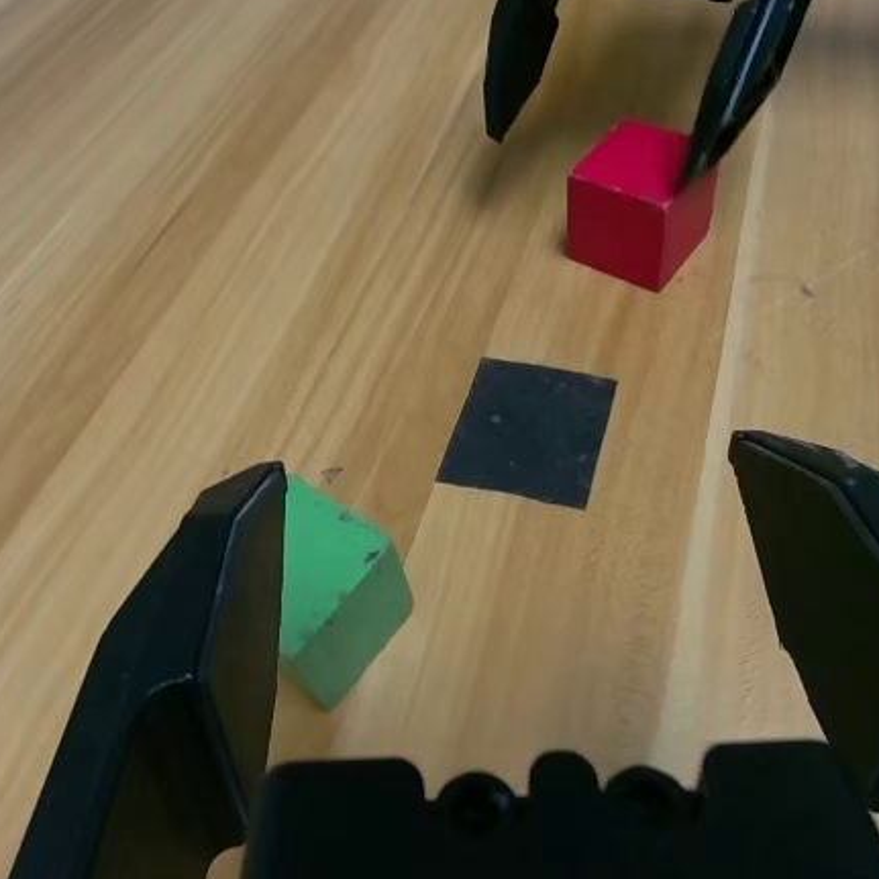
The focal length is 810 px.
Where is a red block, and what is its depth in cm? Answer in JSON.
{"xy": [637, 229], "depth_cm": 28.0}
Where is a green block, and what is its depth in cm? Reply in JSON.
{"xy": [345, 602], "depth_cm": 20.1}
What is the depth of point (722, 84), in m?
0.247
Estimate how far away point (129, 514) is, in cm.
27.0
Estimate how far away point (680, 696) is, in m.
0.210
